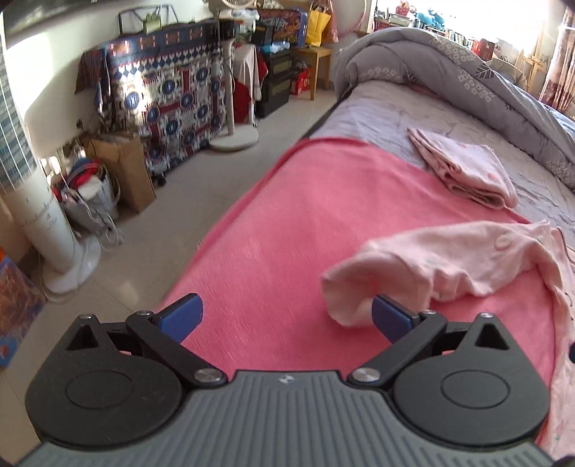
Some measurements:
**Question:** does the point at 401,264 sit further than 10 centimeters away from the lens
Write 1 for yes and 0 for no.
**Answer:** 1

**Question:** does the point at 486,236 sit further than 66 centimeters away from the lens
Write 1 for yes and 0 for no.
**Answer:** 0

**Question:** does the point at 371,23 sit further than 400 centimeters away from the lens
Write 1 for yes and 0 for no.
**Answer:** 0

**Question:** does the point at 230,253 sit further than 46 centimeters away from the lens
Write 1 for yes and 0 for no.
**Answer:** 0

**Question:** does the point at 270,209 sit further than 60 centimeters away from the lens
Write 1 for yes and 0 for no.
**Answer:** 0

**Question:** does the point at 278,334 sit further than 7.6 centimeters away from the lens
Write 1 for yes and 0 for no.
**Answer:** 1

